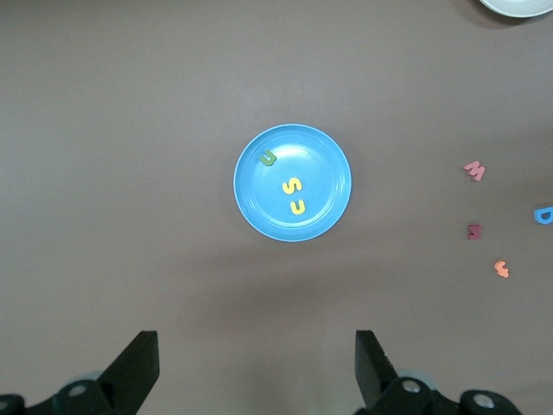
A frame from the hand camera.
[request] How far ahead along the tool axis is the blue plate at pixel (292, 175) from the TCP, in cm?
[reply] 42.3 centimetres
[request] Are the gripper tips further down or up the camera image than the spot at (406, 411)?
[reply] up
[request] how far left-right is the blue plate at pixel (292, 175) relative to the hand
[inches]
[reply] right 1.3 inches
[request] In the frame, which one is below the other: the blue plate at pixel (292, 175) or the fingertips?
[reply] the fingertips
